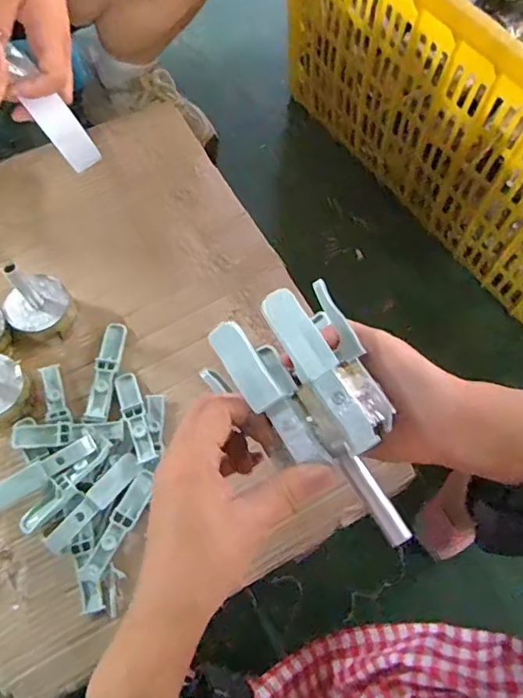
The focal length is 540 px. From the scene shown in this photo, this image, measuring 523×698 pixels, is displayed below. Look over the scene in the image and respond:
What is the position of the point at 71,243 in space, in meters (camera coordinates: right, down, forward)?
(-0.210, -0.117, 0.598)

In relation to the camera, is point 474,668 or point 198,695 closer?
point 198,695

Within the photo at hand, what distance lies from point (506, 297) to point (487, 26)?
438 mm

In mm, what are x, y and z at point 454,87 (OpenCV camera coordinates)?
(253, -342, 708)

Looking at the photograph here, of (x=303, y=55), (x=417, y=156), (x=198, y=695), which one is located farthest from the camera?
(x=303, y=55)

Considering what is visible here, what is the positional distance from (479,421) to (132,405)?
0.323 meters

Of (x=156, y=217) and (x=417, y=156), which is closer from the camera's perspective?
(x=156, y=217)

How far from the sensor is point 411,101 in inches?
30.74

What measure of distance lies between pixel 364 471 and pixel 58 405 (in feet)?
1.066

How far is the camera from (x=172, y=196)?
62.3 centimetres

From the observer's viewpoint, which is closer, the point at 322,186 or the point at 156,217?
the point at 156,217

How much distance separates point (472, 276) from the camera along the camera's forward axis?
3.095ft

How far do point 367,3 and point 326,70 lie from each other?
0.181 m

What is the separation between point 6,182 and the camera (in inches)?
25.00

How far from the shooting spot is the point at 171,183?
631mm

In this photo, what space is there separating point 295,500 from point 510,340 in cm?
77.3

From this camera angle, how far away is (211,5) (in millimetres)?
1154

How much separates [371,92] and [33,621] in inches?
32.65

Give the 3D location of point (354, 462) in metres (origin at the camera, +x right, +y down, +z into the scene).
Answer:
(0.056, 0.068, 0.324)

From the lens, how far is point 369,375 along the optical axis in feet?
1.079

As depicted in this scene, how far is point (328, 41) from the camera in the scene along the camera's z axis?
34.22 inches

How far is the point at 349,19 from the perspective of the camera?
79.8 cm

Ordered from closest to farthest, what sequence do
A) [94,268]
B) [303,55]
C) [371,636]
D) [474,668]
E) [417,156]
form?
[474,668] < [371,636] < [94,268] < [417,156] < [303,55]
